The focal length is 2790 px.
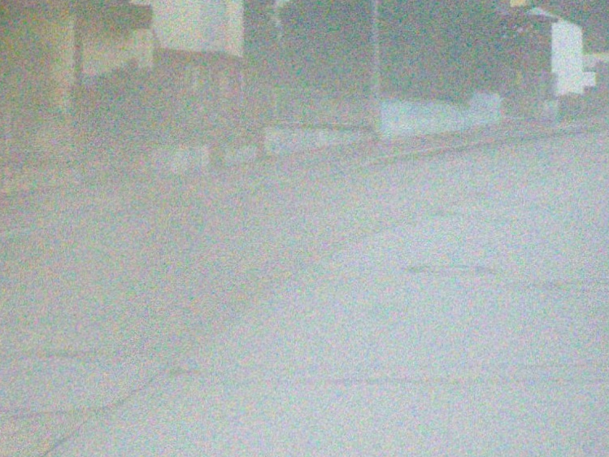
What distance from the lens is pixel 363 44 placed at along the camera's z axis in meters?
51.3

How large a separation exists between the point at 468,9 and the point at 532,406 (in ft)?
137

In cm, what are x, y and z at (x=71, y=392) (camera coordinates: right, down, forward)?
(-118, 82, 1414)

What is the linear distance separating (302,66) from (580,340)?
34.9m

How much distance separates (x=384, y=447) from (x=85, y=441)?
132 centimetres

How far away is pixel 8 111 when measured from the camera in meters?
32.8

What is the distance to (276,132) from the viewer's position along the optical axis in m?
45.6

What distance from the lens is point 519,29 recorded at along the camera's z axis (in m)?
60.3

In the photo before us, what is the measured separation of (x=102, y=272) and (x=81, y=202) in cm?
909

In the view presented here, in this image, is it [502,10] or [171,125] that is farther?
[502,10]

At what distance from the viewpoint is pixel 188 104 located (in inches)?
1591

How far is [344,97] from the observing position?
51561 millimetres

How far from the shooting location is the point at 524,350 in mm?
16230

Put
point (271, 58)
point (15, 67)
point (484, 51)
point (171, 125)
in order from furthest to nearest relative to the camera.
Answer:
point (484, 51) → point (271, 58) → point (171, 125) → point (15, 67)

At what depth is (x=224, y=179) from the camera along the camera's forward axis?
41001mm

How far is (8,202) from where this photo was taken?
31452mm

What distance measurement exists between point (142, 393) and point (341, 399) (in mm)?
1011

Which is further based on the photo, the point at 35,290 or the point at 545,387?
the point at 35,290

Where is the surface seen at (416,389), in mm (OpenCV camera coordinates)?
(568, 812, 14163)

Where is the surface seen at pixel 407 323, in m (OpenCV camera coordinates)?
(0.64, 0.58, 17.16)

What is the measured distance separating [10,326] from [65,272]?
473 centimetres

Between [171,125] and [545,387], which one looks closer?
[545,387]

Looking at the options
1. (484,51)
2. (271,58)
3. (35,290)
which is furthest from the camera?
(484,51)
